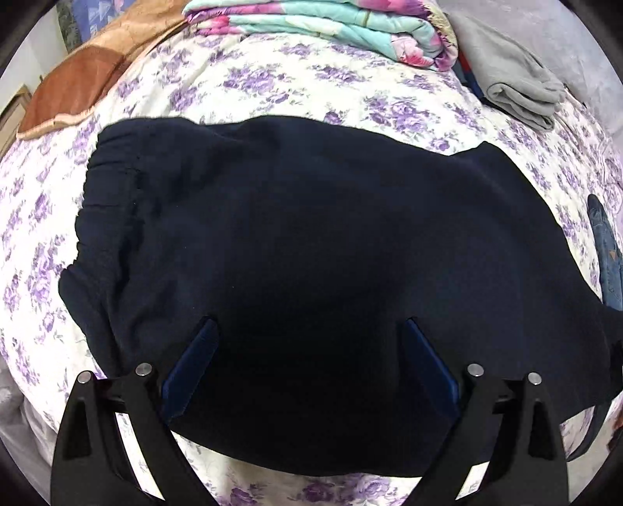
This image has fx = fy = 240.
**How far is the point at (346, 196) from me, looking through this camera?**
11.5 cm

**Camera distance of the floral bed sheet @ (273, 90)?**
19.5 cm

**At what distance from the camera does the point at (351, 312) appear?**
10.6 cm

